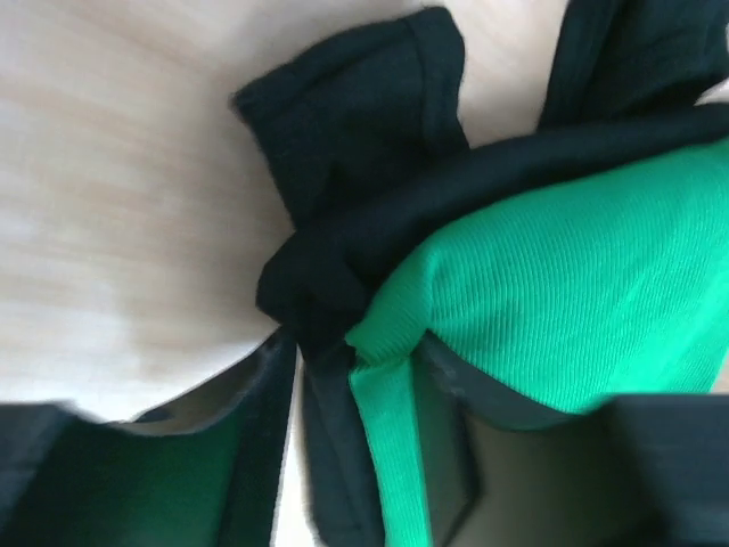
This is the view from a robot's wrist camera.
**Question:** What's the depth to the point at (x=173, y=144)?
**Answer:** 11.0 cm.

**Question:** Find the distance between the point at (x=657, y=310) and the point at (x=328, y=331).
**Answer:** I get 10.0 cm.

**Question:** I'd like the distance from the camera to the point at (x=657, y=310).
**Answer:** It's about 13.6 cm away.

**Question:** Which is the far one, the point at (x=123, y=445) or the point at (x=367, y=421)?
**Answer:** The point at (x=367, y=421) is further.

**Question:** What's the z-distance of the point at (x=586, y=187) from the camera?
**Answer:** Looks like 13.1 cm.

